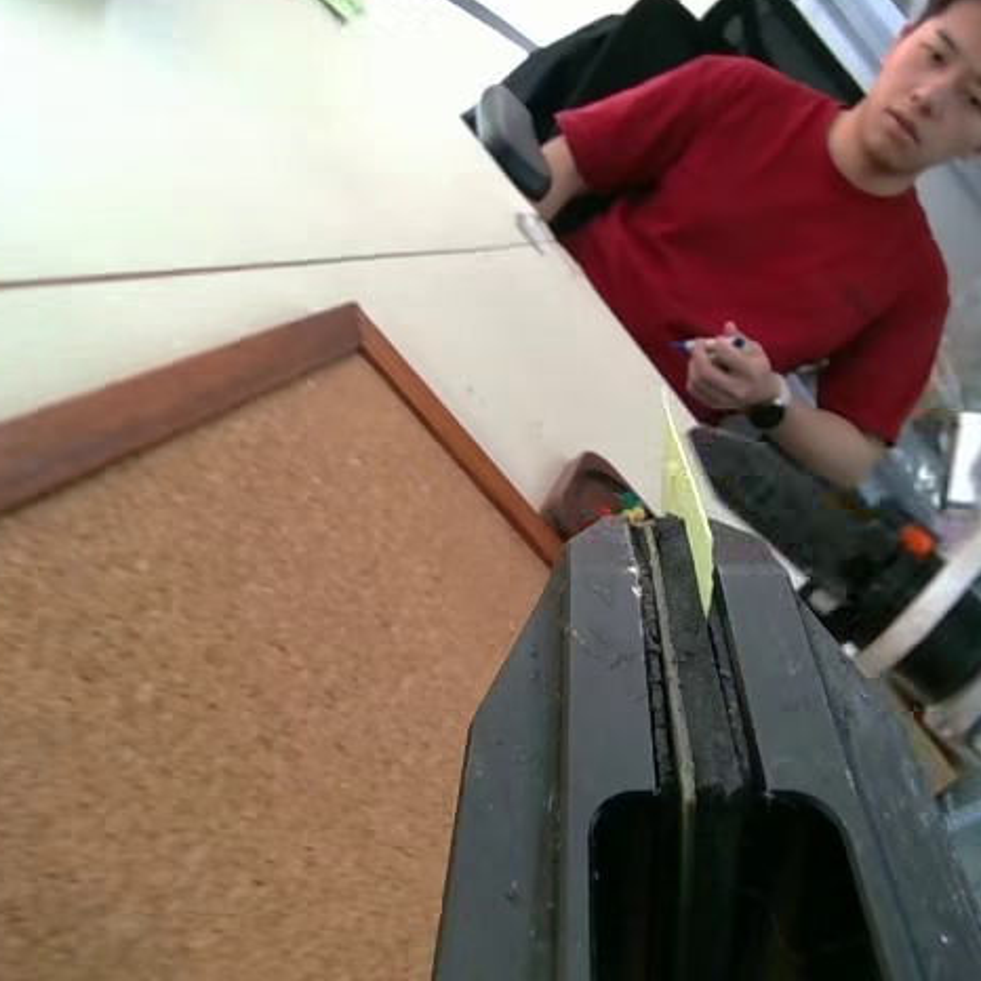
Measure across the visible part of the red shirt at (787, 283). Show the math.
True size ~ 48.1 cm
Edge pixels: (630, 90), (902, 423)
Size in pixels = sqrt((902 - 630)**2 + (423 - 90)**2) = 430 px
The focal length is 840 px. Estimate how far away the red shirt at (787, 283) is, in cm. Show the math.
Distance from the camera = focal length * true size / size in pixels = 840 * 48.1 / 430 = 94.0 cm
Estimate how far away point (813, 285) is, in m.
0.920
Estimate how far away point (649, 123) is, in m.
0.908
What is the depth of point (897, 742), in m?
0.065
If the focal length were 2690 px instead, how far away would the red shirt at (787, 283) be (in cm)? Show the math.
Distance from the camera = focal length * true size / size in pixels = 2690 * 48.1 / 430 = 300.9 cm
